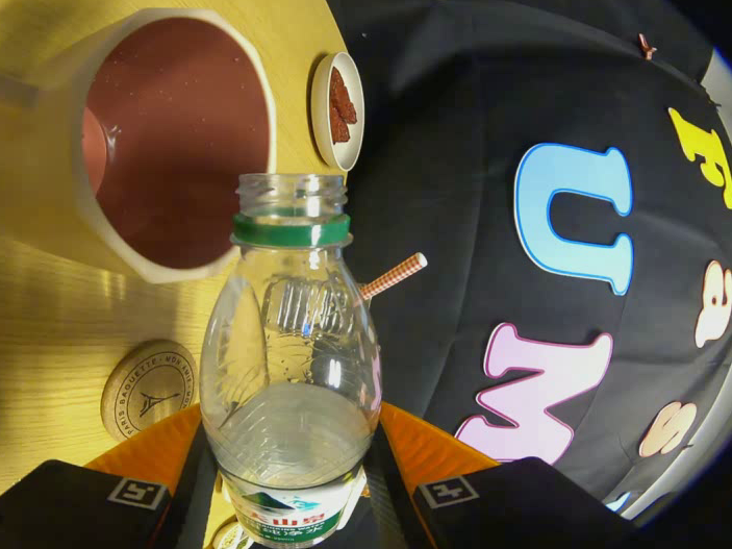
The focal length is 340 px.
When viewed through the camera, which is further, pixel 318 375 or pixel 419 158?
pixel 419 158

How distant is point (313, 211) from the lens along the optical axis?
0.086 metres

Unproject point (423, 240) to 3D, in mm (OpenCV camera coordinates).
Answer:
(100, -66, 579)

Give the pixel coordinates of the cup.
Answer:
[143, 145]

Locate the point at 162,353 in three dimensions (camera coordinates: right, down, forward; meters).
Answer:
(-0.157, 0.075, 0.228)

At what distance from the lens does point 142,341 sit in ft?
0.691

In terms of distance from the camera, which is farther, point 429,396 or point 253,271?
point 429,396

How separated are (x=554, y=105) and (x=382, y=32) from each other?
17.15 inches

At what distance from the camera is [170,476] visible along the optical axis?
0.227 ft

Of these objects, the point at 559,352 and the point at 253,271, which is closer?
the point at 253,271

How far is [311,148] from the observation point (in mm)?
421

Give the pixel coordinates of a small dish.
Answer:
[337, 109]

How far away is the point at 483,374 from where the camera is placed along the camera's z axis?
54.8cm

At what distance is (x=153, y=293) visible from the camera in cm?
22.0

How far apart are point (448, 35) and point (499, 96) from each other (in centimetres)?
22.8

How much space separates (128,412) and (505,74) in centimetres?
88.0

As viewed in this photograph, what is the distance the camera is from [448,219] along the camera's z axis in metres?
0.575

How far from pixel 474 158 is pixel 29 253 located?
64.3cm

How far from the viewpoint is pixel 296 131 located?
0.373 metres

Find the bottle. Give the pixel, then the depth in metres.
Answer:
(288, 364), 0.087 metres

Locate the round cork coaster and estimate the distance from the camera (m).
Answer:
(150,390), 0.213 m
